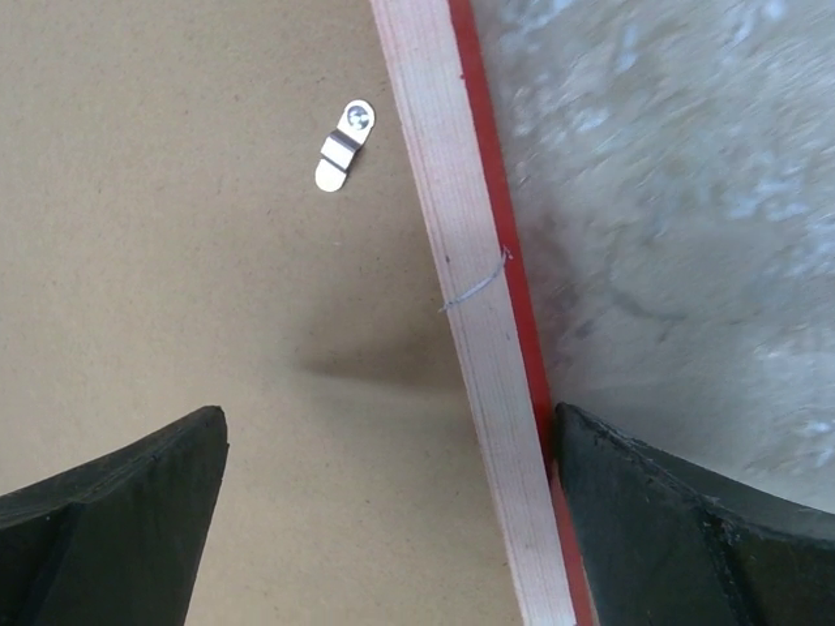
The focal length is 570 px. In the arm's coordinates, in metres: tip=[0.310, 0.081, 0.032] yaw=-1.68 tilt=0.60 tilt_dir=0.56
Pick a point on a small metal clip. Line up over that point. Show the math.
Small metal clip: pixel (345, 142)
Spot straight below the gripper: (414, 390)
Offset right in the image ≈ -0.019 m
Offset up in the image ≈ 0.068 m
Image right, in the arm's axes = (cos(yaw), sin(yaw)) = (cos(-1.68), sin(-1.68)) = (-0.109, -0.994)
Image up, in the arm's axes = (-sin(yaw), cos(yaw)) = (0.994, -0.109)
Move = offset right · image right + offset up · image up = -0.019 · (-0.109, -0.994) + 0.068 · (0.994, -0.109) = (0.070, 0.011) m
Goal = tip + move = (0.310, 0.081) + (0.070, 0.011) = (0.380, 0.092) m
Distance to move = √(0.070² + 0.011²) = 0.071 m
Lined up before the move (within 0.02 m)? 0.071 ≥ 0.02, so no
